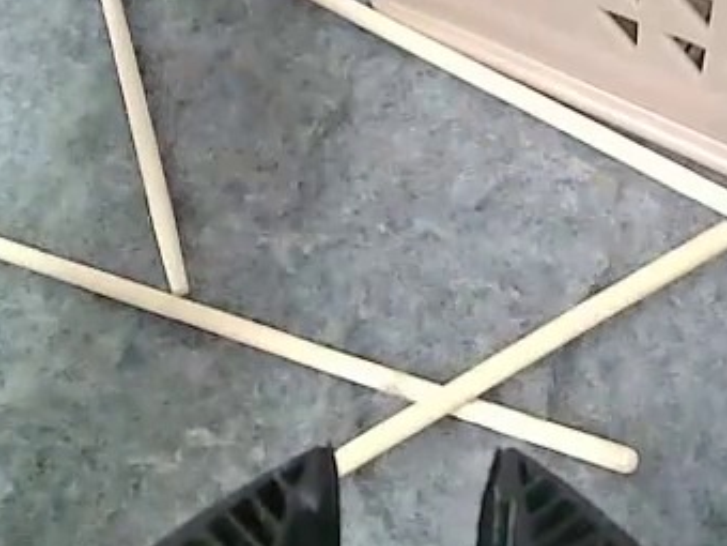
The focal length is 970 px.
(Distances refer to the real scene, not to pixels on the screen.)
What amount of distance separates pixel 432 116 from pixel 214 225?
6.4 cm

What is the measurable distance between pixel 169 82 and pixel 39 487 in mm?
117

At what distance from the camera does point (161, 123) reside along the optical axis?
275 millimetres

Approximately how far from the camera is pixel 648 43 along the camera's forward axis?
8.37 inches

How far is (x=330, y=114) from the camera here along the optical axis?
0.260 meters

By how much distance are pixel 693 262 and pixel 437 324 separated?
6.0 cm

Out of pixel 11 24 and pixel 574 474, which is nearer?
pixel 574 474

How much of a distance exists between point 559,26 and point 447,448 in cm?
10.1

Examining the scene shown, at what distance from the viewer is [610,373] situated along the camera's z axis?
0.215m

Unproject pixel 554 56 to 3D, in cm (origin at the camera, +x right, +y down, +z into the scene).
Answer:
(4.7, -5.3, 24.0)

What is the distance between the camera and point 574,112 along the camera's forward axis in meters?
0.240

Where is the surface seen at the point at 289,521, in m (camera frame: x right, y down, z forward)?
(-0.009, 0.030, 0.115)

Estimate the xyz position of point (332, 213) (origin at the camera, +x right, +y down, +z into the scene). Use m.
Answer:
(-0.008, -0.015, 0.248)

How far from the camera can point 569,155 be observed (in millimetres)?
237

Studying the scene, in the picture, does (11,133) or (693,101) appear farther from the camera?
(11,133)

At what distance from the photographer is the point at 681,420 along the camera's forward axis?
0.207 m

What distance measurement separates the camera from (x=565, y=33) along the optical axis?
8.99 inches

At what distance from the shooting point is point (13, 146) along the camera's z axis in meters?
0.284

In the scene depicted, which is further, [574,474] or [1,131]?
[1,131]

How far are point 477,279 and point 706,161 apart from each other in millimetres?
60

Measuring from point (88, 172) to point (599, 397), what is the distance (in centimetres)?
15.3
